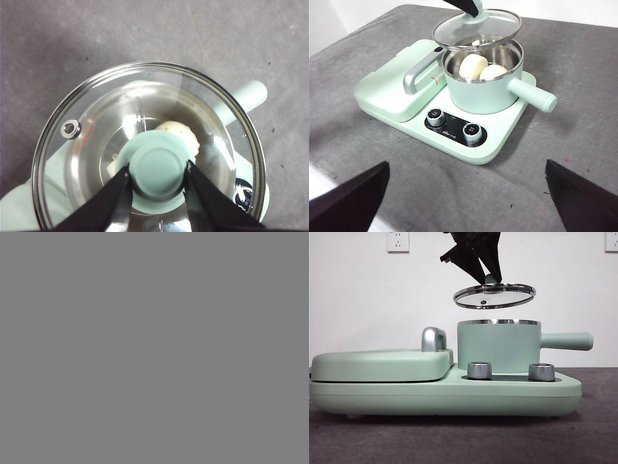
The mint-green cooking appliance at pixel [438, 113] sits 16 inches from the camera.
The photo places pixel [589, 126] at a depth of 17 inches.
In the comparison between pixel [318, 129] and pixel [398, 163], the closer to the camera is pixel [398, 163].
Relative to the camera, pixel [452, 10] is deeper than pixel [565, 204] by 33 inches.
